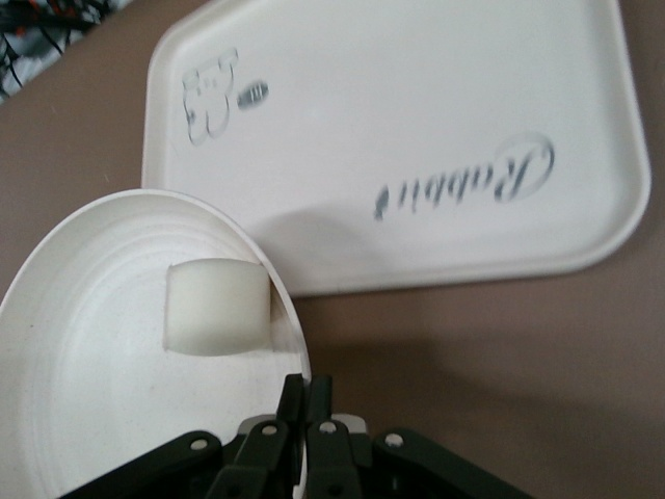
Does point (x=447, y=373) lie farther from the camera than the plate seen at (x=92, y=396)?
no
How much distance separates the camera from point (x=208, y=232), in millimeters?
199 mm
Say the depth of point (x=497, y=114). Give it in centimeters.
18.6 cm
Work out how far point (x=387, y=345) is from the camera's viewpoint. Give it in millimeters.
201 mm
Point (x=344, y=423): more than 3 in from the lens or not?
yes
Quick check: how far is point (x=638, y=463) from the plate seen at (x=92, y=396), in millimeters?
259 mm
